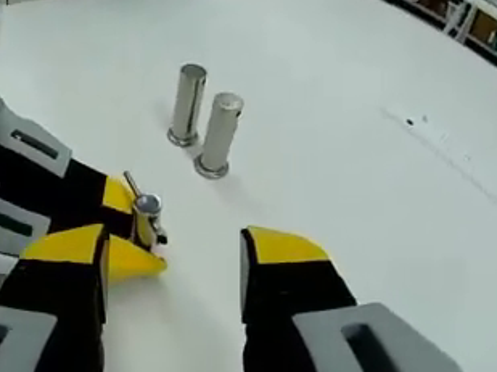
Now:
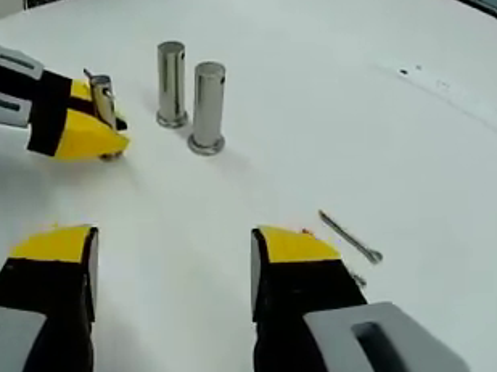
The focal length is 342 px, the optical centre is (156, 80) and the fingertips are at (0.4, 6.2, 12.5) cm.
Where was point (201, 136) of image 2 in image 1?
[208, 160]
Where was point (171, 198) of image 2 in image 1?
[171, 216]
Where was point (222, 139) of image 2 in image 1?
[227, 165]
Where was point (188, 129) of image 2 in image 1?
[197, 150]
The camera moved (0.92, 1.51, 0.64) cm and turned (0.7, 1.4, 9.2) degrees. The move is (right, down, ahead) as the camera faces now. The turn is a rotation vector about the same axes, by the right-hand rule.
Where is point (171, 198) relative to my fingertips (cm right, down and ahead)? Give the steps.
Match in image 1: (171, 216)
Lens distortion: too large to triangulate
Depth by eye ~ 20.2 cm
Right of the camera ~ 0.9 cm
Down from the camera ~ 7.3 cm
From the fingertips = (right, down, depth) - fingertips = (0.9, 7.3, 20.2) - (0.4, 6.2, 12.5) = (0.5, 1.1, 7.7) cm
Between the fingers? no
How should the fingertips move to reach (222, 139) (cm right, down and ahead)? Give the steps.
Match in image 1: (227, 165)
Lens distortion: too large to triangulate
Depth by eye ~ 24.3 cm
Right of the camera ~ 4.8 cm
Down from the camera ~ 4.3 cm
From the fingertips = (right, down, depth) - fingertips = (4.8, 4.3, 24.3) - (0.4, 6.2, 12.5) = (4.4, -1.9, 11.8) cm
Between the fingers? no
